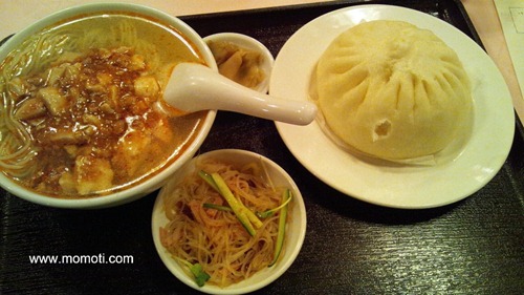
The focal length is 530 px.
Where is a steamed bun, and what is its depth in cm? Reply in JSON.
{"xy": [393, 89], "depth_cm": 38.2}
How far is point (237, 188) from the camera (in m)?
0.376
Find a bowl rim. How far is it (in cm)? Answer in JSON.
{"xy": [279, 265], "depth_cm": 35.2}
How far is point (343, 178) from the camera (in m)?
0.384
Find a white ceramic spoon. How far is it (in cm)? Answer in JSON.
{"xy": [228, 97], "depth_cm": 33.5}
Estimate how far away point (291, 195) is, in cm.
37.3
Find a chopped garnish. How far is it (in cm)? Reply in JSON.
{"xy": [281, 226], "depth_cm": 36.6}
